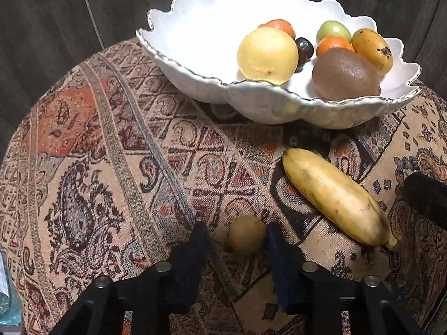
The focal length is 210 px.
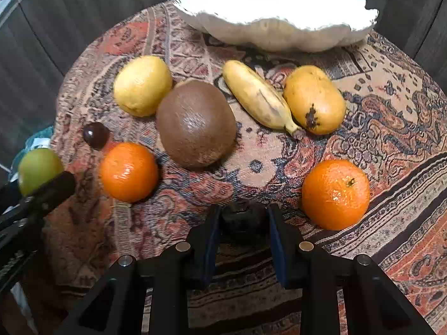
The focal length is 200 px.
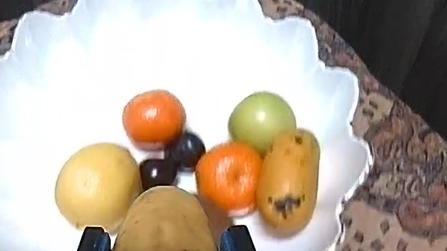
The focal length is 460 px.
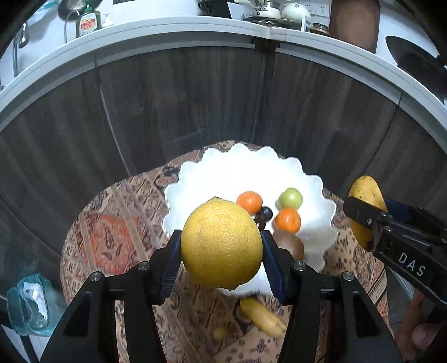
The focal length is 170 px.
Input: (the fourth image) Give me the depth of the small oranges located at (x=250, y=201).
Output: 28.7 centimeters
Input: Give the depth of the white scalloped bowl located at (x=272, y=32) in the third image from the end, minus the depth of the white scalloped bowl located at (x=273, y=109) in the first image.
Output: 3.4 centimeters
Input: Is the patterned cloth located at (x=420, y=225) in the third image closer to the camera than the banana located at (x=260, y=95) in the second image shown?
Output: no
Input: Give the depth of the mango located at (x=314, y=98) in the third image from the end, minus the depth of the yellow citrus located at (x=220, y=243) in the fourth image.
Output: 4.5 centimeters
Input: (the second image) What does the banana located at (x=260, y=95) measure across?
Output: 3.0 centimeters
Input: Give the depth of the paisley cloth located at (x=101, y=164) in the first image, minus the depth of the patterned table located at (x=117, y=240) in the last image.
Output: -11.5 centimeters
